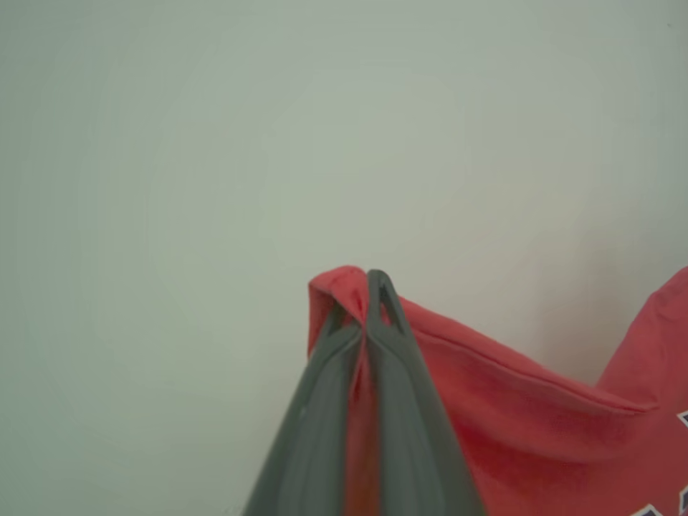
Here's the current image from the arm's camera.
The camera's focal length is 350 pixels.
the pale wall near (116,179) depth estimate ... 309 millimetres
the pale wall near (116,179) to the spot at pixel (48,135) dist ... 77 millimetres
the spot at pixel (77,239) depth ... 292 millimetres
Distance (the spot at pixel (235,269), the spot at pixel (76,477)) ... 155 millimetres
